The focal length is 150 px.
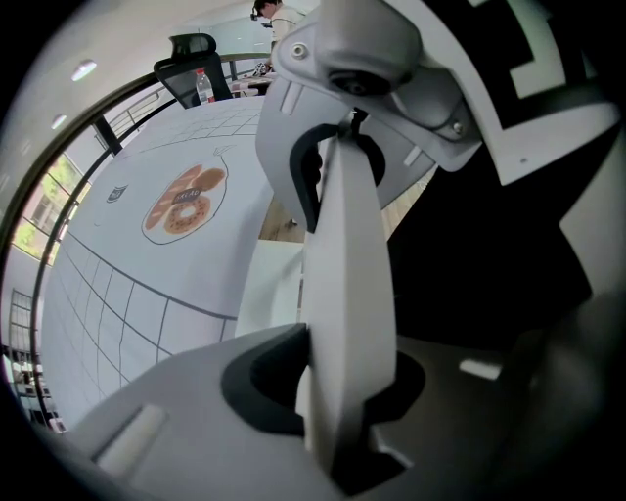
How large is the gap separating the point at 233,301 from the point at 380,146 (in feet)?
0.51

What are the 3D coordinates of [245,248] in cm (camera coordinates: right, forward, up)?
(-6.9, 13.6, 0.2)

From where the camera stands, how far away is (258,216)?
152 millimetres

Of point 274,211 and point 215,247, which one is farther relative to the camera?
point 274,211

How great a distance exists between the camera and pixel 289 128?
0.197 feet

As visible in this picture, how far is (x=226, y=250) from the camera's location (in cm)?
13.2

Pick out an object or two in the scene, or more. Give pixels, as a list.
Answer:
- chair [193,75]

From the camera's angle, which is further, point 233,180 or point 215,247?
point 233,180

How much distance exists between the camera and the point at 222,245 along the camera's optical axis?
0.13 m

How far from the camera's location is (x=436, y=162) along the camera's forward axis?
6.0cm

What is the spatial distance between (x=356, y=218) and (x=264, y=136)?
0.215ft

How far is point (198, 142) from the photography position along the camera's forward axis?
0.22 meters

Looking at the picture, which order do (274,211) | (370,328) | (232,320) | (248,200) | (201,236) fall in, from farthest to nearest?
1. (274,211)
2. (248,200)
3. (201,236)
4. (232,320)
5. (370,328)

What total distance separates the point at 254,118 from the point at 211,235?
33.0 cm

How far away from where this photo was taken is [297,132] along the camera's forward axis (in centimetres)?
6.1

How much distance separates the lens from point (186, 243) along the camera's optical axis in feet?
0.42

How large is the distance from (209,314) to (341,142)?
0.554 ft

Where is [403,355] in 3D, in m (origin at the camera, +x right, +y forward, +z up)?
(0.042, 0.055, -0.050)
